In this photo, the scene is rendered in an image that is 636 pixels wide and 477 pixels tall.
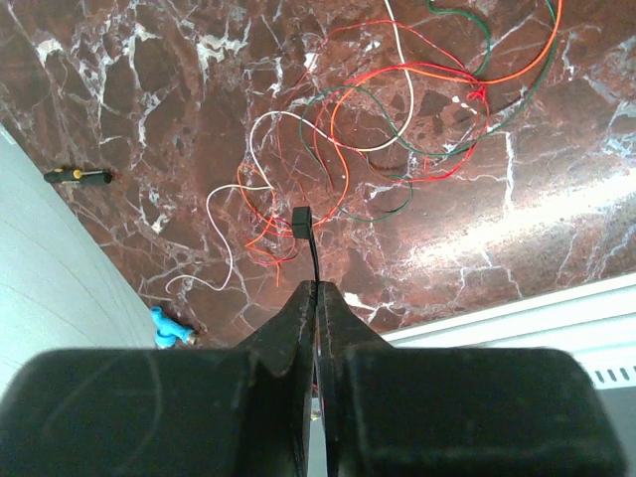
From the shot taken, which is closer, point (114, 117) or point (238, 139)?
point (238, 139)

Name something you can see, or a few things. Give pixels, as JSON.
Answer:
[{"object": "zip tie", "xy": [302, 224]}]

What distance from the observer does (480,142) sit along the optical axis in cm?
35.6

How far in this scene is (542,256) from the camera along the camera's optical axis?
37.9 cm

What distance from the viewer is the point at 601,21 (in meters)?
0.281

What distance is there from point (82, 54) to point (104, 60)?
4.1 centimetres

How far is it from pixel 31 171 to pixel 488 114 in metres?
0.795

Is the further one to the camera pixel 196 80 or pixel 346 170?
pixel 196 80

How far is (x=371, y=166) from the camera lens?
1.363ft

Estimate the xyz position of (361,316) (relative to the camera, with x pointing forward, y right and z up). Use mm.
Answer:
(523, 54, -101)

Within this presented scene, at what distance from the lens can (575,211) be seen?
34.7cm

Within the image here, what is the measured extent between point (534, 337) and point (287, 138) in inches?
13.79

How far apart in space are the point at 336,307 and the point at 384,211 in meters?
0.334

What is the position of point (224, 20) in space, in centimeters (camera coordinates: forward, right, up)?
(41.2, -10.3, 23.6)

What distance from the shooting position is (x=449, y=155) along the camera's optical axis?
0.374m

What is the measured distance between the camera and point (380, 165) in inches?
16.15

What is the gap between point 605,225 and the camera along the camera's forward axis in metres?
0.341

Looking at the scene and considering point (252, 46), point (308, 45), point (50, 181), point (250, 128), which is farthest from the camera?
point (50, 181)
